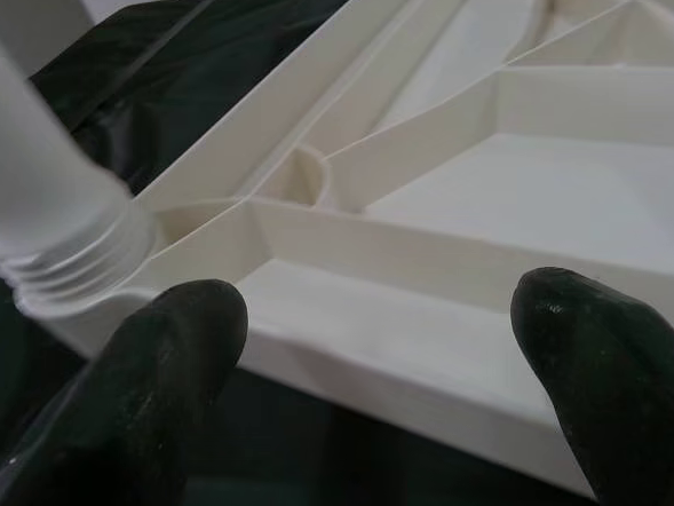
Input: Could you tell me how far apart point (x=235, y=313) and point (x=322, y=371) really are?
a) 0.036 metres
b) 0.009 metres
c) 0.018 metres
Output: a
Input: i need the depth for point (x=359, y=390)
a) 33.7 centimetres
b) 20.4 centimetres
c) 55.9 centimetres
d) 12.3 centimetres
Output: d
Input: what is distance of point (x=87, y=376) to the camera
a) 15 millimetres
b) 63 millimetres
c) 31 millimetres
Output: b
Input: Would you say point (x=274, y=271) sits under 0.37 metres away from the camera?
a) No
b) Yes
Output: b
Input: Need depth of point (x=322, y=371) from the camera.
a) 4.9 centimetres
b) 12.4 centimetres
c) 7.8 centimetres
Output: b
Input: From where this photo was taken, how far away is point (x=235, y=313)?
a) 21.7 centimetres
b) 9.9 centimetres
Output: b
